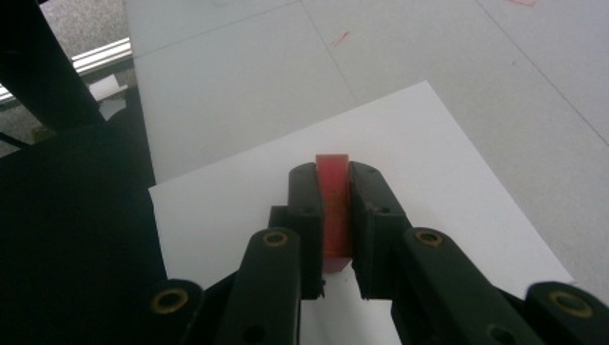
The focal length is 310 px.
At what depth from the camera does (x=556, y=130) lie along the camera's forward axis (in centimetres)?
14.3

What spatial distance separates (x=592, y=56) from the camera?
0.16 meters

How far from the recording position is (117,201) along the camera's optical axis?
14.7 cm

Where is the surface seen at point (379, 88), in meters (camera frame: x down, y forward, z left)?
(-0.043, 0.161, -0.039)

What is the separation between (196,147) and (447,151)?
12.1 cm

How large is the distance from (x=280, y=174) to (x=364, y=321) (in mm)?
70

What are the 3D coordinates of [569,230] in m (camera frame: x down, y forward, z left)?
(0.024, 0.126, -0.108)

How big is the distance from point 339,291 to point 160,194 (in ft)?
0.30

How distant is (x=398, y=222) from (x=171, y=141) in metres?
0.12

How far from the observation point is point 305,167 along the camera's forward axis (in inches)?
4.50

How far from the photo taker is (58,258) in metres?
0.14

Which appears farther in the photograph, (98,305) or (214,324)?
(98,305)

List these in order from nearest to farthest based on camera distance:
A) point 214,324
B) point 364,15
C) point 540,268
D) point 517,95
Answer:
1. point 214,324
2. point 540,268
3. point 517,95
4. point 364,15

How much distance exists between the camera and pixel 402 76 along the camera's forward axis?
16.2cm

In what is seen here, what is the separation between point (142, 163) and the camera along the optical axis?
0.15 metres

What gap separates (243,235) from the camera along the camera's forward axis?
0.445ft

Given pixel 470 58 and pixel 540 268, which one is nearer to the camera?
pixel 540 268
